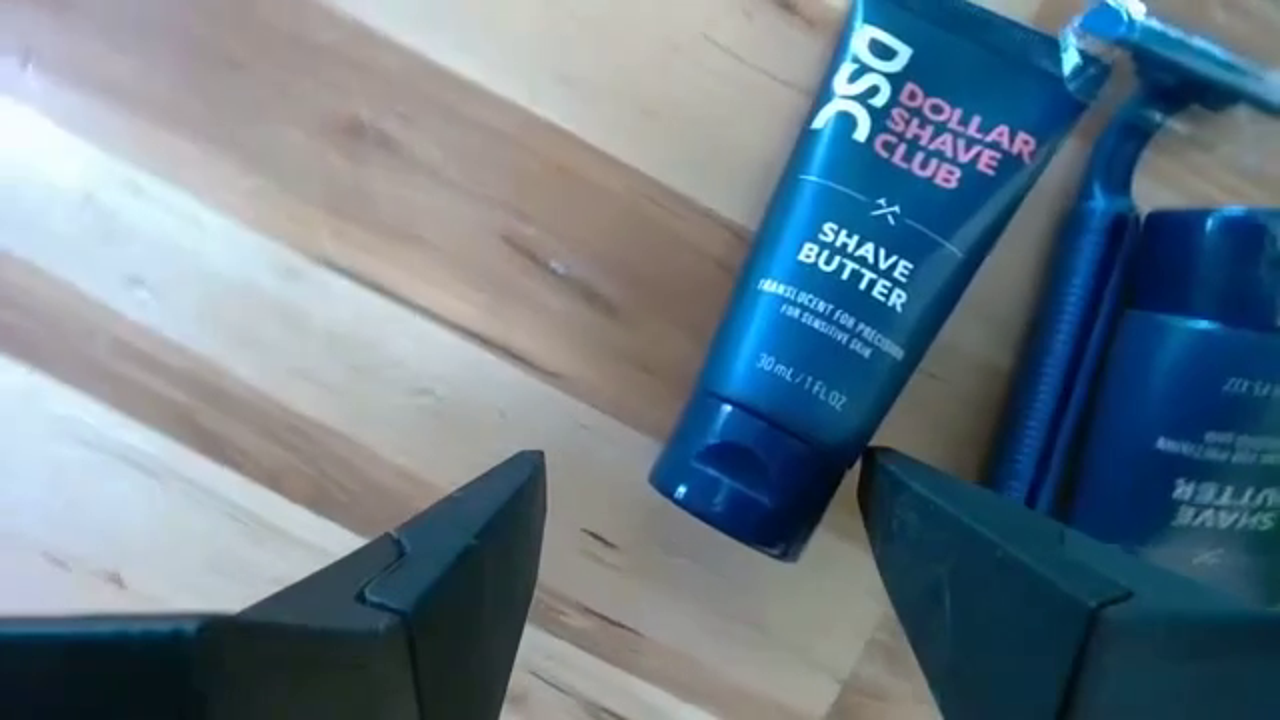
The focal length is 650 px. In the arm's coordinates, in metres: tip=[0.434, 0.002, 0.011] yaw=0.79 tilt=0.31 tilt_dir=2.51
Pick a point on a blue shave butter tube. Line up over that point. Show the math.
Blue shave butter tube: pixel (869, 253)
Spot straight below the gripper: (715, 468)
Offset right in the image ≈ 0.025 m
Offset up in the image ≈ 0.036 m
Image right, in the arm's axes = (cos(yaw), sin(yaw)) = (cos(0.79), sin(0.79)) = (0.704, 0.710)
Image up, in the arm's axes = (-sin(yaw), cos(yaw)) = (-0.710, 0.704)
Move = offset right × image right + offset up × image up = 0.025 × (0.704, 0.710) + 0.036 × (-0.710, 0.704) = (-0.008, 0.043) m
New position = tip + move = (0.434, 0.002) + (-0.008, 0.043) = (0.426, 0.045) m
Length of the move = √((-0.008)² + 0.043²) = 0.044 m
Lined up to begin with (within 0.02 m)? 0.044 ≥ 0.02, so no
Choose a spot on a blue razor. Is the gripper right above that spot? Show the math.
Blue razor: pixel (1091, 301)
Spot straight below the gripper: (715, 468)
Offset right in the image ≈ 0.067 m
Offset up in the image ≈ 0.028 m
Image right, in the arm's axes = (cos(yaw), sin(yaw)) = (cos(0.79), sin(0.79)) = (0.704, 0.710)
Image up, in the arm's axes = (-sin(yaw), cos(yaw)) = (-0.710, 0.704)
Move = offset right × image right + offset up × image up = 0.067 × (0.704, 0.710) + 0.028 × (-0.710, 0.704) = (0.027, 0.067) m
New position = tip + move = (0.434, 0.002) + (0.027, 0.067) = (0.461, 0.069) m
Length of the move = √(0.027² + 0.067²) = 0.072 m
Lined up (within 0.02 m)? 0.072 ≥ 0.02, so no
